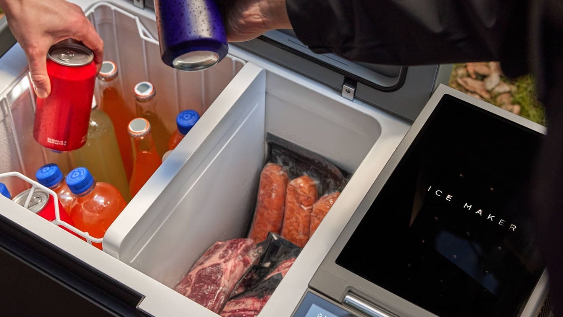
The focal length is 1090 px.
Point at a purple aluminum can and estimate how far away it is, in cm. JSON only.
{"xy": [188, 15], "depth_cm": 99.4}
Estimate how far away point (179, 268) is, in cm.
114.7
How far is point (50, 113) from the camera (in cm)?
110.4
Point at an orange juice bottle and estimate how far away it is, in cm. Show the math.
Position in the image: (115, 111)
Endpoints: (105, 61), (128, 178)
Size in pixels = sqrt((128 - 105)^2 + (178 - 61)^2) = 119 px
Actual size ≈ 13.9 cm
Distance = focal length * actual size / size in pixels = 1090 * 13.9 / 119 = 127.3 cm
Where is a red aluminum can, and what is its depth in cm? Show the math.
Position in the image: (66, 99)
Endpoints: (57, 151), (76, 44)
Size in pixels = sqrt((76 - 57)^2 + (151 - 44)^2) = 109 px
Actual size ≈ 11.0 cm
Distance = focal length * actual size / size in pixels = 1090 * 11.0 / 109 = 110.0 cm
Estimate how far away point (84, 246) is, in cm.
102.0
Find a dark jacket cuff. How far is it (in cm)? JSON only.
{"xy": [309, 5], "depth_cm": 100.5}
